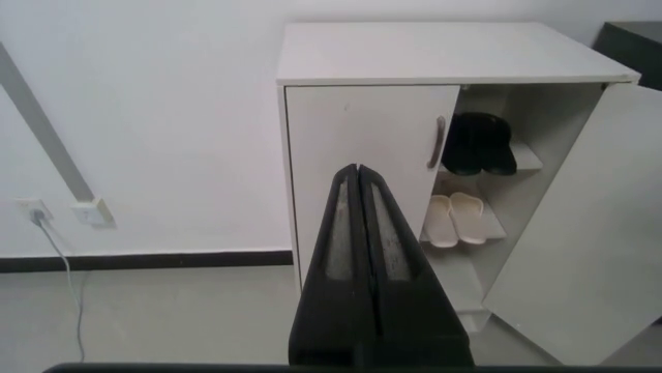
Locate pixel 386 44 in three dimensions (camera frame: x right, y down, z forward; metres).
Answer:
(0.086, -0.220, 0.507)

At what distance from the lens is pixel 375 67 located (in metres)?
0.43

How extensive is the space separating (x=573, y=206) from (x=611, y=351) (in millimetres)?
307

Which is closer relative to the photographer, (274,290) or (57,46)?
(57,46)

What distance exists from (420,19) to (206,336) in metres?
0.90

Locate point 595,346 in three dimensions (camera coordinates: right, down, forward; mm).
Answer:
(519, 303, 653)

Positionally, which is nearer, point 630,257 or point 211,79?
point 630,257

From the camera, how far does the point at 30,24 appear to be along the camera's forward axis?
1.956ft

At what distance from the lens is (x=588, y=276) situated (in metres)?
0.60

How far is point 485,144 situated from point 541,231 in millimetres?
192

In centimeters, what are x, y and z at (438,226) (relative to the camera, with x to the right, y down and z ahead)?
(24.1, 7.9, 75.1)

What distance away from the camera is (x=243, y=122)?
2.423ft

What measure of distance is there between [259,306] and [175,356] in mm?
236

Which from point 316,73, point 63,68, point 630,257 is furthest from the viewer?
point 63,68

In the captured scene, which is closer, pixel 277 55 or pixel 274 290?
pixel 277 55

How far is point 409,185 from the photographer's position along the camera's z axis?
54.0 centimetres

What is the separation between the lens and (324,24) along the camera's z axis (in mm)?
589

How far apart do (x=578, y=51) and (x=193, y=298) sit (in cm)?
103.2

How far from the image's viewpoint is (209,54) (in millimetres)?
644

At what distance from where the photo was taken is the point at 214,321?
92.6cm

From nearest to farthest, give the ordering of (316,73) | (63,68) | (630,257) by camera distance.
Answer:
(316,73)
(630,257)
(63,68)

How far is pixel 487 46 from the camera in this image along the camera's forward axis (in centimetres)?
51.1
